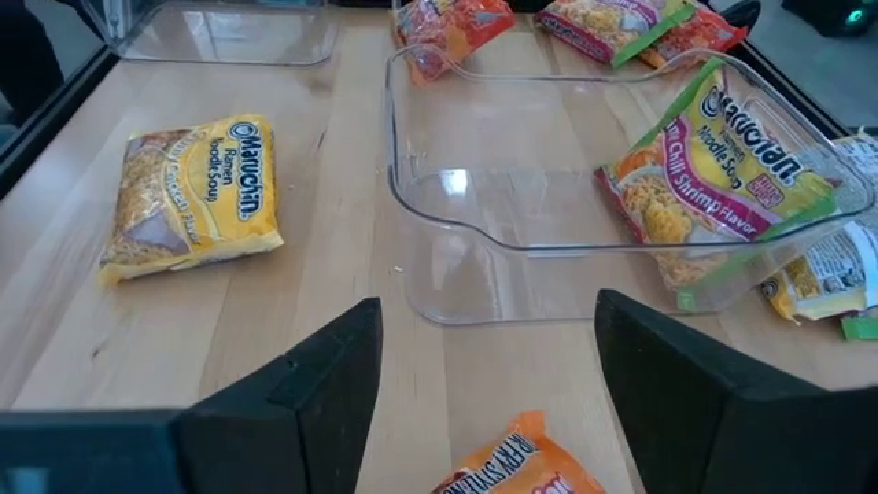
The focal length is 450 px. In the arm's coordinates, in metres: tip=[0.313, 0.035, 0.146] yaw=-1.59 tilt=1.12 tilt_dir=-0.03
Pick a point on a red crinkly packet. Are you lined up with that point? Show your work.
Red crinkly packet: pixel (502, 467)
Where the gripper would land if lowered vertically: (451, 480)
Gap right in the picture ~ 0.023 m
Gap up in the picture ~ 0.004 m
Picture right, in the arm's axes = (cos(yaw), sin(yaw)) = (cos(-1.59), sin(-1.59)) = (-0.019, -1.000)
Picture up, in the arm's axes = (-sin(yaw), cos(yaw)) = (1.000, -0.019)
Move = gap right * picture right + gap up * picture up = 0.023 * (-0.019, -1.000) + 0.004 * (1.000, -0.019) = (0.004, -0.023) m
Target = tip + move = (0.313, 0.035) + (0.004, -0.023) = (0.317, 0.012) m
Length of the move = sqrt(0.004**2 + (-0.023)**2) = 0.023 m
Lined up (within 0.02 m)? 0.023 >= 0.02, so no
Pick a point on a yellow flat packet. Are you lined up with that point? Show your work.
Yellow flat packet: pixel (192, 199)
Where the gripper would land if lowered vertically: (451, 480)
Gap right in the picture ~ -0.167 m
Gap up in the picture ~ 0.160 m
Picture right, in the arm's axes = (cos(yaw), sin(yaw)) = (cos(-1.59), sin(-1.59)) = (-0.019, -1.000)
Picture up, in the arm's axes = (-sin(yaw), cos(yaw)) = (1.000, -0.019)
Move = gap right * picture right + gap up * picture up = -0.167 * (-0.019, -1.000) + 0.160 * (1.000, -0.019) = (0.163, 0.164) m
Target = tip + move = (0.313, 0.035) + (0.163, 0.164) = (0.476, 0.199) m
Length of the move = sqrt(0.163**2 + 0.164**2) = 0.231 m
Lined up (within 0.02 m)? 0.231 >= 0.02, so no
